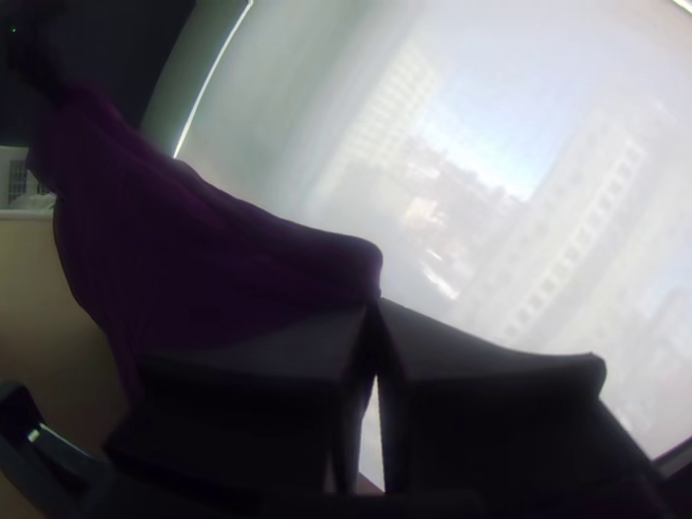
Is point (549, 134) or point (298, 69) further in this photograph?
point (298, 69)

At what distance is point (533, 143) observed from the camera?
1.721ft

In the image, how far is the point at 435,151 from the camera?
632mm

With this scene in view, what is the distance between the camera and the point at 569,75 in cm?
46.1

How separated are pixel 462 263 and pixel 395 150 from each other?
280mm

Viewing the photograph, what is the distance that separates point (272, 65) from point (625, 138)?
0.941 meters

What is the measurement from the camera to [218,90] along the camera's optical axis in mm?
992

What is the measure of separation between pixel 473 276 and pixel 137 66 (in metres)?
1.748

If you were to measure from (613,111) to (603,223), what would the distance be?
0.221 metres

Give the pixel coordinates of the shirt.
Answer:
(201,249)

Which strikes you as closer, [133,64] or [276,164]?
[276,164]

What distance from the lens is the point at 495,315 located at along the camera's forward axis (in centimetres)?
60.3

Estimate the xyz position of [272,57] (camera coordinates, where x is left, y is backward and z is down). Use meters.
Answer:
(0.238, -0.850, -0.604)

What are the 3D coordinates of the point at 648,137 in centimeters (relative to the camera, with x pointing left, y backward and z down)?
(-56.4, -38.9, -20.9)

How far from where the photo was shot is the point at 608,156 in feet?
1.461

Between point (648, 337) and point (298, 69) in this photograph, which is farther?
point (298, 69)

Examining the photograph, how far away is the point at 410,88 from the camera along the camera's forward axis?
2.109 ft

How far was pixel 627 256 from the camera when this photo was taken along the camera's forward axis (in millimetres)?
447
